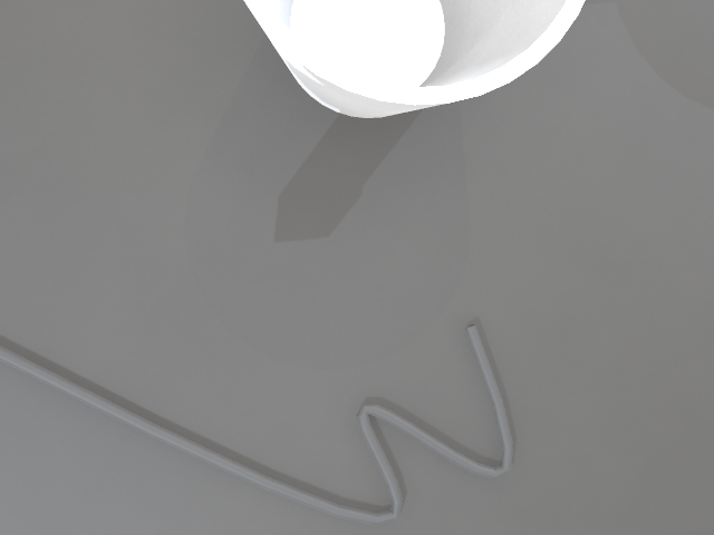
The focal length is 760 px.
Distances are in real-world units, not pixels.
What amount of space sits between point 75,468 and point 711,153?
0.634ft

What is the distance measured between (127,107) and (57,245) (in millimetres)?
39

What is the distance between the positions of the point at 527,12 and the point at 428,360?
97mm

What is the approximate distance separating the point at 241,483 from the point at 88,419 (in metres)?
0.042

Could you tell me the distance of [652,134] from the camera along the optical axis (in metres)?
0.211

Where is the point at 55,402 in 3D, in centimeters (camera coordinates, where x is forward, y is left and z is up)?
(19.8, 7.7, -3.5)

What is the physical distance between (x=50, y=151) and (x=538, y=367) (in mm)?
140

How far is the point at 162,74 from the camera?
198mm

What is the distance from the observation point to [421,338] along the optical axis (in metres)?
0.207

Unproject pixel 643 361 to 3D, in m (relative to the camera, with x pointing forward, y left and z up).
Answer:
(0.213, -0.081, -0.027)

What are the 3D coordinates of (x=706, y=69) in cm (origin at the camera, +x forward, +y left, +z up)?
(21.2, -10.0, 5.6)

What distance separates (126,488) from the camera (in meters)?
0.201

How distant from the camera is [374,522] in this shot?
204 mm

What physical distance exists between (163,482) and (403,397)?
0.218ft

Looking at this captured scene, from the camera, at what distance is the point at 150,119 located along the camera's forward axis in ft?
0.651

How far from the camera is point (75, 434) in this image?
19.9cm

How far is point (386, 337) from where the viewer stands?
0.206 metres

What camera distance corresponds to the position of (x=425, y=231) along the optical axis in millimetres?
206
